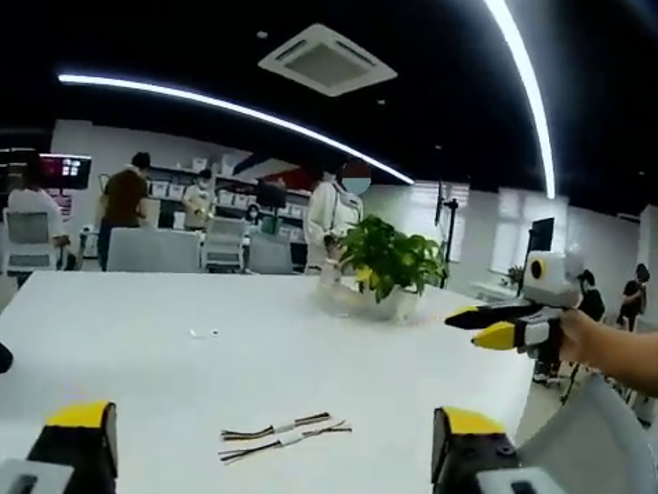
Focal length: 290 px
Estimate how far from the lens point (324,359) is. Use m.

0.565 meters.

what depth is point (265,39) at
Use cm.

223.4 centimeters.

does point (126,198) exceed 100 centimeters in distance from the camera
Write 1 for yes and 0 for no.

1

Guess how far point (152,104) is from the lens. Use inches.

157.3 inches.

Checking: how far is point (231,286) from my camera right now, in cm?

104.6 centimeters.

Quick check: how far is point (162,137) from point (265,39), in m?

3.590 meters.

